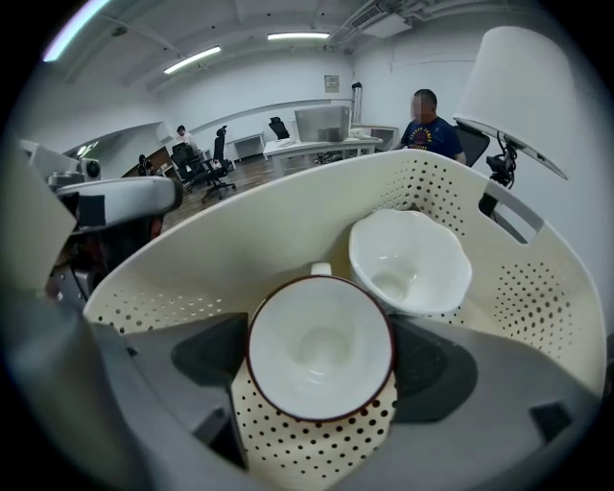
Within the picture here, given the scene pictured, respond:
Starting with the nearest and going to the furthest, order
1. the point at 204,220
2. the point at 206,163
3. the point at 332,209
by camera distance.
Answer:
the point at 204,220, the point at 332,209, the point at 206,163

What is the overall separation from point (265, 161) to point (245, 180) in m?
1.24

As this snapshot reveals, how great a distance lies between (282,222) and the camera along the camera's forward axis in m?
0.10

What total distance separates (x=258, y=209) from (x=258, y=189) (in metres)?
0.01

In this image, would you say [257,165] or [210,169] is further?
[257,165]

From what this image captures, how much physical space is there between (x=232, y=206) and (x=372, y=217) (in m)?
0.13

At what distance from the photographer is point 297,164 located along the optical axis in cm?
289.1

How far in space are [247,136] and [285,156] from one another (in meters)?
3.48

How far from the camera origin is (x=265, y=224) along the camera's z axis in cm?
9.6

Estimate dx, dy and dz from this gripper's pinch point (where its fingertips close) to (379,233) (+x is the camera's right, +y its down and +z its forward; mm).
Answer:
(75, -64, 37)

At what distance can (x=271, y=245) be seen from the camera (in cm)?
10.7

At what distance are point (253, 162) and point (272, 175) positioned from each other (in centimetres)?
162.1

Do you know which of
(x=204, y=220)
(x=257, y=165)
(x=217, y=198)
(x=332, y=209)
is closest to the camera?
(x=204, y=220)

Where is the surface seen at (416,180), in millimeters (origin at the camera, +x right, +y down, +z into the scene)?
(126, -78, 147)

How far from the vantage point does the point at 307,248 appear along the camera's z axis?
129 millimetres

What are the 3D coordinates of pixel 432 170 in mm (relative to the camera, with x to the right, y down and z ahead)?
(136, -85, 128)

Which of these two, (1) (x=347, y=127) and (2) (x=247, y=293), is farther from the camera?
(1) (x=347, y=127)

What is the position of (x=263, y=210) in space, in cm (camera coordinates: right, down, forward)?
(-3.3, -2.2, 9.0)

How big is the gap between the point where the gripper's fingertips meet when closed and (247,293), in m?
0.06

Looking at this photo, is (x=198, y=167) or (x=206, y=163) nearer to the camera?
(x=206, y=163)

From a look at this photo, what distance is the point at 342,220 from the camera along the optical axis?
0.434 feet

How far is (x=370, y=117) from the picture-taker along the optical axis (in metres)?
2.96

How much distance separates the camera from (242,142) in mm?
3509

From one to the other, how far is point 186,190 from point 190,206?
1.53 metres

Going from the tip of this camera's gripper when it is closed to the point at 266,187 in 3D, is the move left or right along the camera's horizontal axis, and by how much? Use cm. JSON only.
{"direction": "left", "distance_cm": 2.3}

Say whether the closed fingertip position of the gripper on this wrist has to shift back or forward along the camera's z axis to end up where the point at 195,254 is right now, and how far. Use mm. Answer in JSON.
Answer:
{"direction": "back", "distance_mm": 28}

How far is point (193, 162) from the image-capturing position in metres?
2.11
